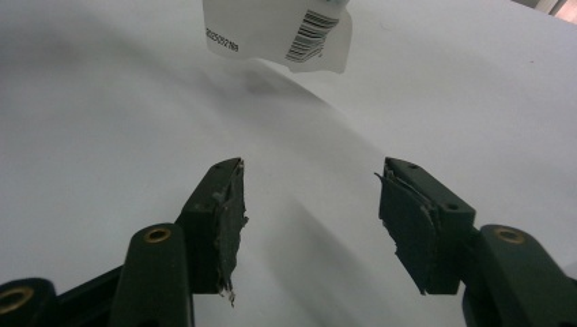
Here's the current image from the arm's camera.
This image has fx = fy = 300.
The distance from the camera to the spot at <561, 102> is 21.3 centimeters.
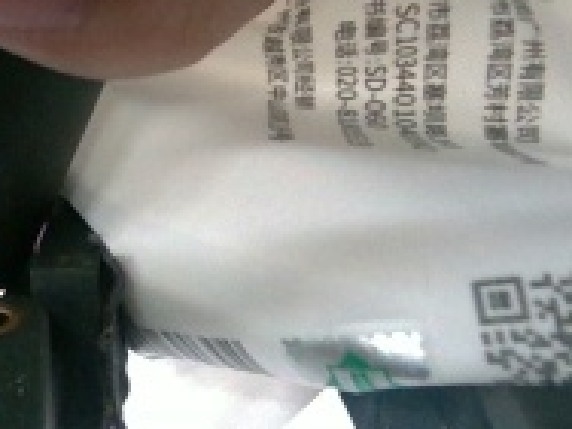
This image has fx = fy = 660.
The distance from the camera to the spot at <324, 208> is 8.0 centimeters.
